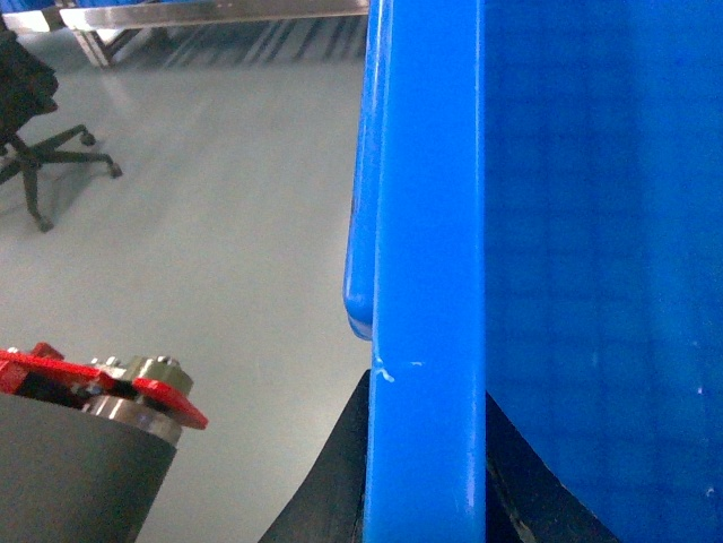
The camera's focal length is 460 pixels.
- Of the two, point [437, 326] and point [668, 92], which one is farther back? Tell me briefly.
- Point [668, 92], it's more distant.
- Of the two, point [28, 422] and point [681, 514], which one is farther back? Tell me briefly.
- Point [28, 422], it's more distant.
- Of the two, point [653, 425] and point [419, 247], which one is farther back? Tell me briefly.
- Point [653, 425], it's more distant.
